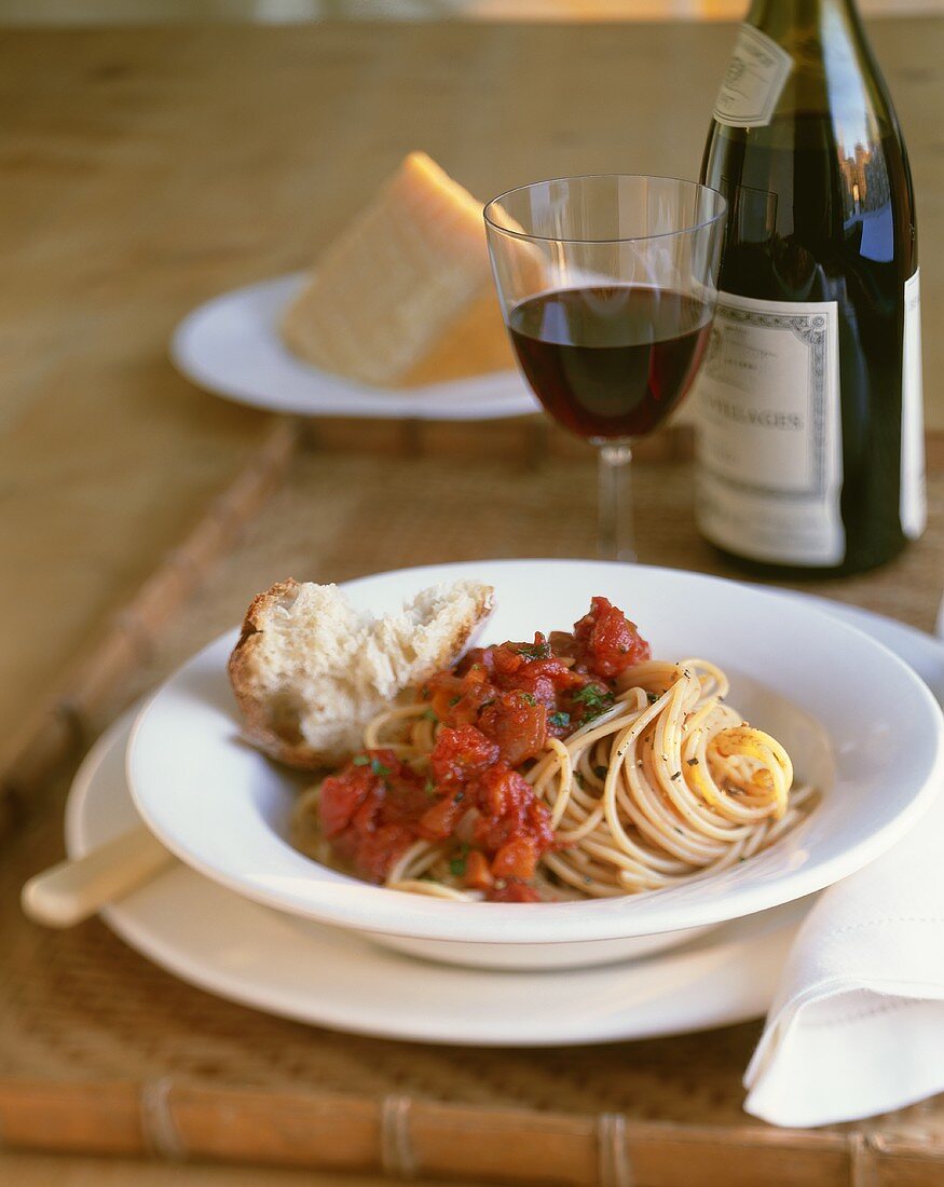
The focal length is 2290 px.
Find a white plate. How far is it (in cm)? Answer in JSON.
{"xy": [303, 390], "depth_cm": 102.4}
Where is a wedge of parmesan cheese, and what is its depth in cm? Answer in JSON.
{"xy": [405, 289], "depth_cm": 105.5}
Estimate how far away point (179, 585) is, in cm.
88.1
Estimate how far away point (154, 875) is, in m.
0.685
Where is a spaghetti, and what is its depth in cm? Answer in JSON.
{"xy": [577, 788], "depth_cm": 67.8}
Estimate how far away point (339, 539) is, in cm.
93.6
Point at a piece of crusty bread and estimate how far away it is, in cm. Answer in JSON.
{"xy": [339, 664], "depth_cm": 68.4}
